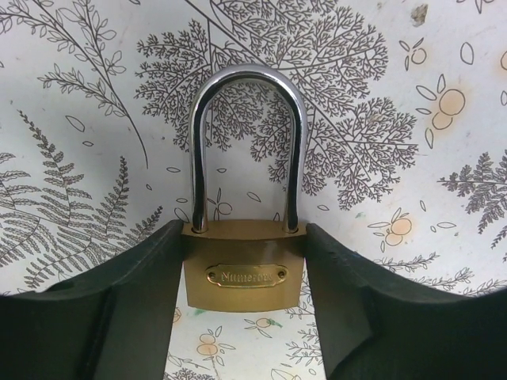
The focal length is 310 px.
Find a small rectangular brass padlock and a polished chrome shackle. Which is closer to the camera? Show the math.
Small rectangular brass padlock: pixel (244, 273), depth ≈ 14.0 cm
Polished chrome shackle: pixel (246, 73), depth ≈ 11.6 cm
Comparison: 11.6 < 14.0
Closer: polished chrome shackle
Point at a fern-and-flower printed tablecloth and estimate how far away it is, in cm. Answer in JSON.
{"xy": [380, 142], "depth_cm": 13.1}
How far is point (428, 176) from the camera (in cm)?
13.8
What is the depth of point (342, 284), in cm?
8.9
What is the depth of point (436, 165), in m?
0.136
